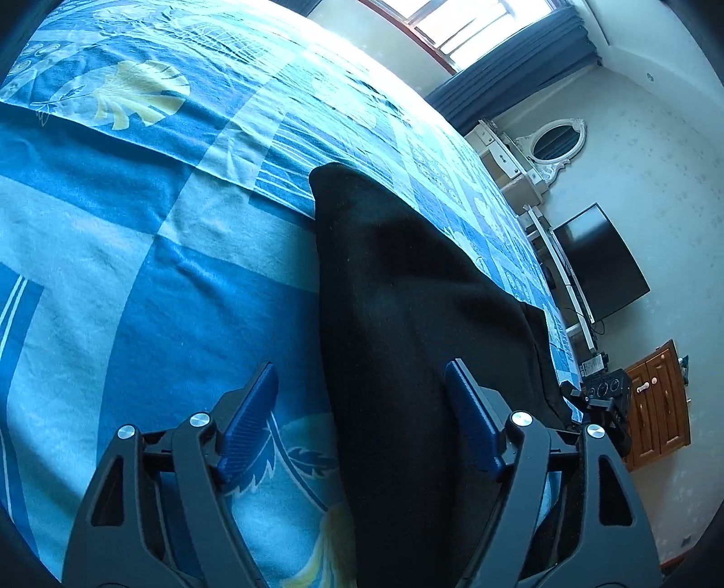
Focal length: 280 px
Query: closer one? point [151, 136] / point [563, 205]
Answer in a sentence.
Result: Point [151, 136] is closest.
Query: Between point [288, 413] and point [185, 425], what's the distance? Answer in a sentence.
Result: The distance is about 1.9 inches.
Query: Looking at this photo, what's the depth of point [288, 413]? Tell me briefly.
Result: Estimated at 4.1 inches.
Query: Estimate the distance between the camera and point [432, 427]. Tell me briefly.
Result: Close to 3.6 inches.
Query: If you measured from the camera, would point [260, 138] or point [185, 425] be closer? Tell me briefly.
Result: Looks like point [185, 425].
Query: Taking 3 inches as the threshold, is point [263, 149] beyond it from the camera? Write 1 for yes and 0 for no.
Result: 1
Query: Any idea how far point [432, 427] is from point [563, 205]? Tell me briefly.
Result: Roughly 103.1 inches in a straight line.
Query: Calculate the distance from point [263, 149] to point [260, 138]. Answer in a sentence.
Result: That's roughly 0.6 inches.
